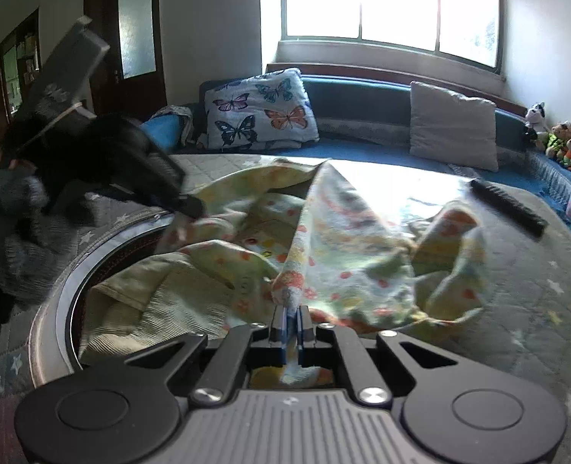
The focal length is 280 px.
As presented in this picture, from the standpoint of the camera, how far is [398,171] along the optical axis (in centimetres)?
46.4

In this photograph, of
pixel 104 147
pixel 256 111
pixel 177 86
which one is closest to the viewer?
pixel 104 147

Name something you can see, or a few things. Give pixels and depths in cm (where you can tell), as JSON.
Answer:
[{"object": "basket", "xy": [51, 308]}, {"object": "garment", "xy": [366, 262], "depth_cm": 22.3}]

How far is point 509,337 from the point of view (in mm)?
182

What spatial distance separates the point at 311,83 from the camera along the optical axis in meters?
1.55

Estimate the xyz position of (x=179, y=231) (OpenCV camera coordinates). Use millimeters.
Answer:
(-98, -1, 248)

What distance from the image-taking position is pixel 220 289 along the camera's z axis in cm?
22.5

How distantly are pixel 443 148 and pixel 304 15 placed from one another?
1.72 m

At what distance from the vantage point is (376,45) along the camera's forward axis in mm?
1878

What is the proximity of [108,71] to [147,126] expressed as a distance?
1475mm

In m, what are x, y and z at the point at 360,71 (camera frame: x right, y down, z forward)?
(0.535, -1.169, 1.756)

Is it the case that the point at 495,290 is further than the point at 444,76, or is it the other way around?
the point at 444,76

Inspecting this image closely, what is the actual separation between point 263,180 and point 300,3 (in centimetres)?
253.6

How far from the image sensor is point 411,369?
6.0 cm

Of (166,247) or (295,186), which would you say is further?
(295,186)

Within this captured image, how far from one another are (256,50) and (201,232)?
1.83m

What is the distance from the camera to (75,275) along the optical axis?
26.5cm

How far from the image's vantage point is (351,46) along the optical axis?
1921 millimetres
